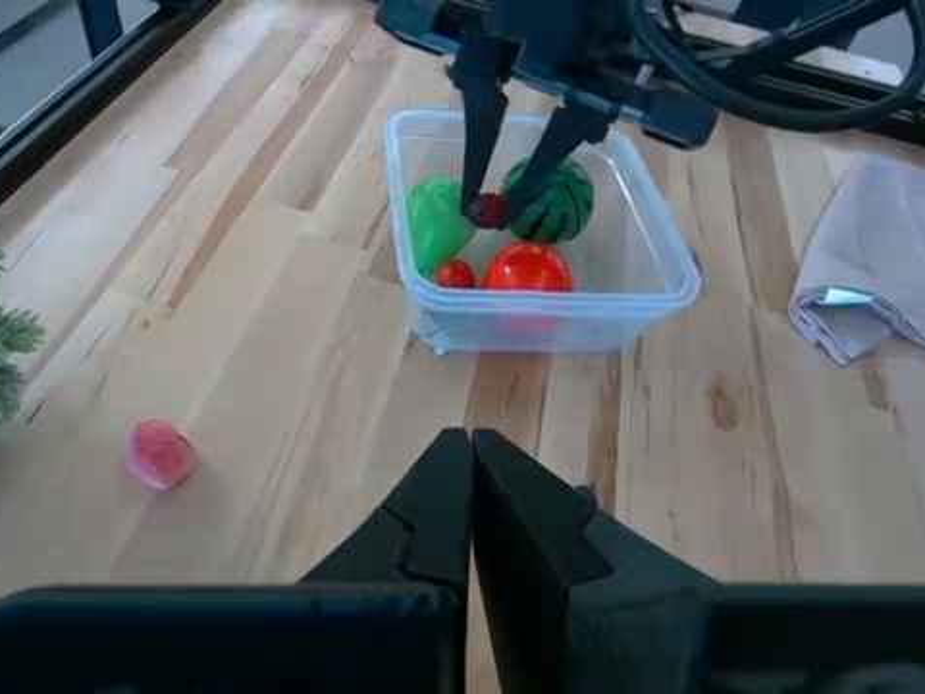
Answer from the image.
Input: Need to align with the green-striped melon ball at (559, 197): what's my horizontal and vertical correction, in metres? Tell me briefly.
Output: I'd say 0.075 metres to the right and 0.014 metres up.
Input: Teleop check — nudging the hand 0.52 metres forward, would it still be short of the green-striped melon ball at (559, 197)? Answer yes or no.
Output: No
